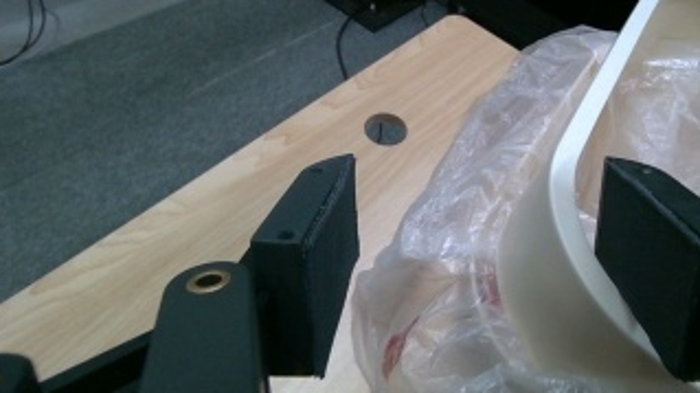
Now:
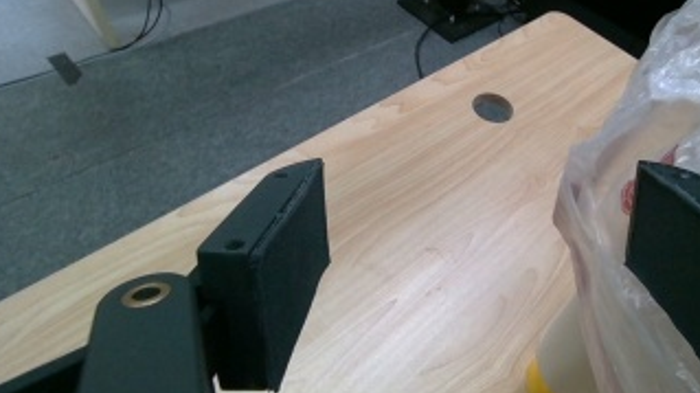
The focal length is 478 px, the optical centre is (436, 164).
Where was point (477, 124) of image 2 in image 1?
[369, 149]
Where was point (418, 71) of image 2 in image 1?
[340, 64]
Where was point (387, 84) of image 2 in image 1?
[308, 81]
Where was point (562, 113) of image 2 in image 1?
[458, 127]
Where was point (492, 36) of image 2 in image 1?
[414, 22]
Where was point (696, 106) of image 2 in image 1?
[437, 269]
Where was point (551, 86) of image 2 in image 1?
[447, 99]
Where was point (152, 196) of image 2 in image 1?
[56, 226]
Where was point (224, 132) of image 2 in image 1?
[134, 148]
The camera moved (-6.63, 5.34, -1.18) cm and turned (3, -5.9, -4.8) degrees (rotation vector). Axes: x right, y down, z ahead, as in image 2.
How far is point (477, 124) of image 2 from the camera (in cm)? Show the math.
Match in image 1: (369, 149)
Lens distortion: small
Without the rotation = (369, 149) rotated by (-3, 5.9, 4.8) degrees = (419, 171)
Shift in x = 419 − 477 = -58 px
Pixels from centre = 419 − 436 = -17 px
Depth = (focal length × move right − pixels from centre × move ahead) / shift = (478 × (-6.63) − (-17) × (-1.18)) / (-58) = (-3169.14 − 20.06) / (-58) = -3189.2 / (-58) = 55.0 cm
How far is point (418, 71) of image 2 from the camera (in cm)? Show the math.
Match in image 1: (340, 64)
Lens distortion: small
Without the rotation = (340, 64) rotated by (-3, 5.9, 4.8) degrees = (398, 86)
Shift in x = 398 − 418 = -20 px
Pixels from centre = 398 − 436 = -38 px
Depth = (focal length × move right − pixels from centre × move ahead) / shift = (478 × (-6.63) − (-38) × (-1.18)) / (-20) = (-3169.14 − 44.84) / (-20) = -3213.98 / (-20) = 160.7 cm
